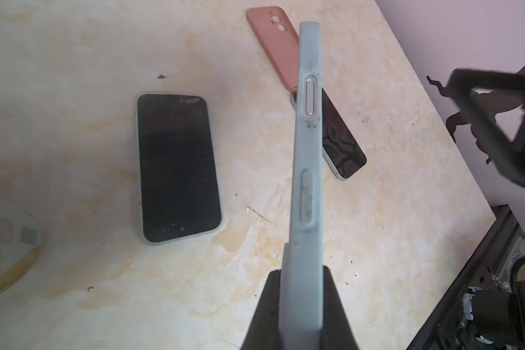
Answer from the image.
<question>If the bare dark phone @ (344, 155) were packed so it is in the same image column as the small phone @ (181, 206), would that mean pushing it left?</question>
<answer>Yes</answer>
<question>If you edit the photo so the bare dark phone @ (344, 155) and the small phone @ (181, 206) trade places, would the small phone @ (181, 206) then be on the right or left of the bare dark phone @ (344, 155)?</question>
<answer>Right</answer>
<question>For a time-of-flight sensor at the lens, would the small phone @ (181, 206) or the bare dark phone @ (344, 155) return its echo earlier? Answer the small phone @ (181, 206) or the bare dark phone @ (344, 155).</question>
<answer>The small phone</answer>
